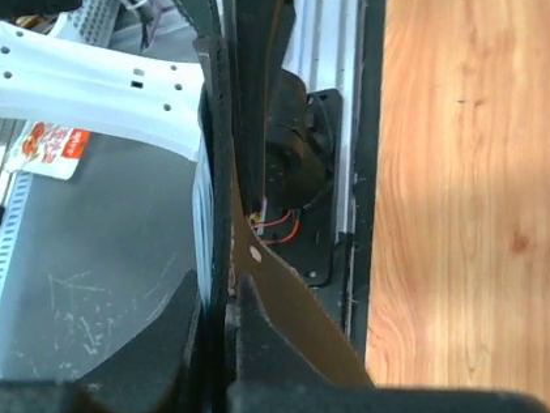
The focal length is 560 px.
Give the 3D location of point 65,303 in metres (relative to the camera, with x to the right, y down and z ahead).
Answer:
(-0.242, 0.112, 0.634)

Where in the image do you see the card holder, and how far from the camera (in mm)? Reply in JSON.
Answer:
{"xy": [217, 216], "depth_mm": 114}

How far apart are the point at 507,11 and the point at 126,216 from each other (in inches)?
17.38

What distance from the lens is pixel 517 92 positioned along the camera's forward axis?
47.6cm

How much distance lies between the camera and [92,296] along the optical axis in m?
0.619

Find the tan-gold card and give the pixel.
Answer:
(290, 299)

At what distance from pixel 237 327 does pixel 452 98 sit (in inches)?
17.67

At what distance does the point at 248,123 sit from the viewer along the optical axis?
14.9 cm

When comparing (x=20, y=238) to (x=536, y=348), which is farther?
(x=20, y=238)

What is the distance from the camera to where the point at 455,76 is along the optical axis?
1.674 feet

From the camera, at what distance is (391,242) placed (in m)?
0.477

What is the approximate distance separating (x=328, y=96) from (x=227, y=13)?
42.9 cm

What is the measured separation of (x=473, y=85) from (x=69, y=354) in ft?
1.604

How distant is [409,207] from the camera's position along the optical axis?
483 mm

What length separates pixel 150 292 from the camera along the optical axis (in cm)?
57.9

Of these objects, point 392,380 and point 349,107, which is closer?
point 392,380

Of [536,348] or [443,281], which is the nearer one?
[536,348]

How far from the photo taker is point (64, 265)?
2.164 ft

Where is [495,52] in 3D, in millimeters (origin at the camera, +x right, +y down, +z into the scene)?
(192, -134, 501)
